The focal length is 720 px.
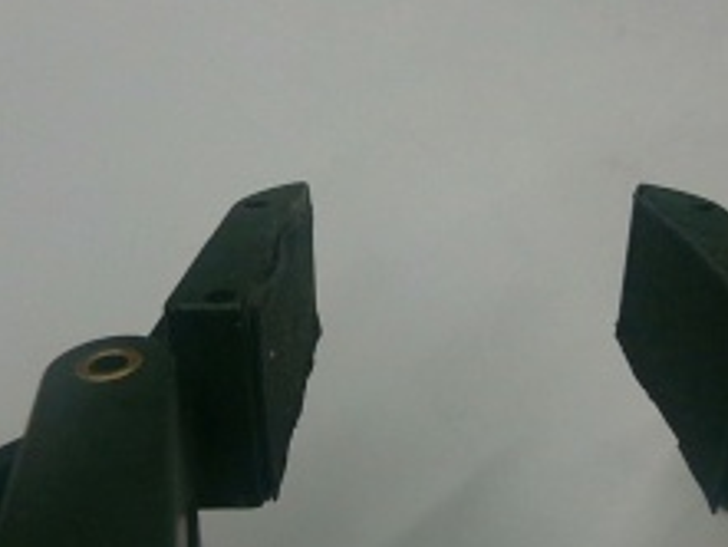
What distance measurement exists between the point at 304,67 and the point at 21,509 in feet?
0.67

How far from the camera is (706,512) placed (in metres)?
0.15

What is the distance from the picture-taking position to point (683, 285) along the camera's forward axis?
91 mm

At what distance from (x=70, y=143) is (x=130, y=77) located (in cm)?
3.5

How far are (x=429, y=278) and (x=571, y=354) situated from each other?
0.04 metres

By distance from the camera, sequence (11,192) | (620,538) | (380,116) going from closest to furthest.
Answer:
(620,538)
(11,192)
(380,116)

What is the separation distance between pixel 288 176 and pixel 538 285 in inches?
3.05

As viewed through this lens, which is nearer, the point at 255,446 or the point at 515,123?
the point at 255,446

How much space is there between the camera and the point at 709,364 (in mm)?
84

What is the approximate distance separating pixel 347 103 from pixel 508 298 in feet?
0.29

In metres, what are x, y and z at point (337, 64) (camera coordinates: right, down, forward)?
(-0.008, -0.072, 0.246)

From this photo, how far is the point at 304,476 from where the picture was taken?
5.89 inches

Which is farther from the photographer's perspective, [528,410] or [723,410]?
[528,410]

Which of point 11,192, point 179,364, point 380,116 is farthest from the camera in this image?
point 380,116

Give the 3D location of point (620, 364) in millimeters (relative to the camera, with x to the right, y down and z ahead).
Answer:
(65, 23, 175)

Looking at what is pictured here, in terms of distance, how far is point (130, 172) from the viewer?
7.99 inches

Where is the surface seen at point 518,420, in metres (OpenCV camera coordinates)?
(0.036, 0.034, 0.162)

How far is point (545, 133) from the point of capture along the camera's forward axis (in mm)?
233

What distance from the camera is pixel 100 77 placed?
22.9 cm

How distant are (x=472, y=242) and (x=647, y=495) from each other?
8.0 centimetres

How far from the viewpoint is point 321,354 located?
170 millimetres

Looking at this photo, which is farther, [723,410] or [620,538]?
[620,538]

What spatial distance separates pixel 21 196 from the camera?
7.63 inches
